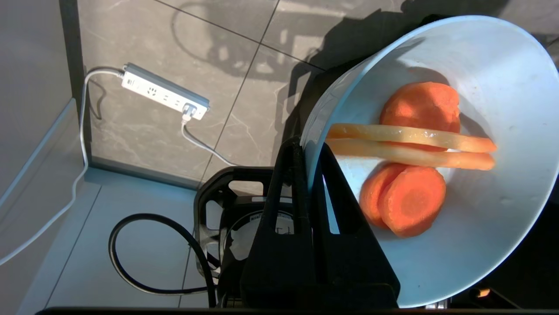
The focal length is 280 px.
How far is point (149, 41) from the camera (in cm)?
66.4
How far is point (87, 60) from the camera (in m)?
0.707
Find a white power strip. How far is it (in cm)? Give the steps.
Position in the image: (142, 82)
Opposite edges: (159, 103), (169, 81)
Size in pixels = sqrt((169 - 159)^2 + (103 - 81)^2) = 24 px
Actual size: about 6.7 cm
Depth = focal length * actual size / size in pixels = 280 * 6.7 / 24 = 78.2 cm
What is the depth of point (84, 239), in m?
0.862
